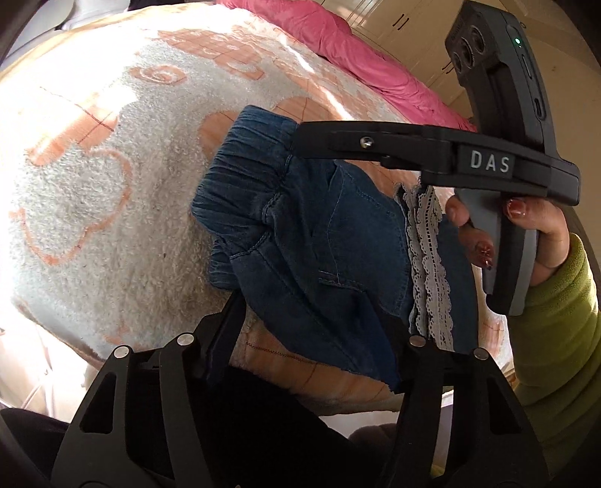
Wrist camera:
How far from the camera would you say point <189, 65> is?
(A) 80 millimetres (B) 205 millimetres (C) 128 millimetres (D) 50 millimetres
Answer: B
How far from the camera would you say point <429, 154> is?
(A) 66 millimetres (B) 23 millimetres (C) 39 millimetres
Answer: A
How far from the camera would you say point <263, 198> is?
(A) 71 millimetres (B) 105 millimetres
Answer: B
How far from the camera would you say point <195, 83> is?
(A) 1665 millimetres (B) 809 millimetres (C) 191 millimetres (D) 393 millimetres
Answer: C
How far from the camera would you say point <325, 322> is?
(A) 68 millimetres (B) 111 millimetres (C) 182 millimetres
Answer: B
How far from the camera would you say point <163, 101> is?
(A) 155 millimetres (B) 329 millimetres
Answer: A
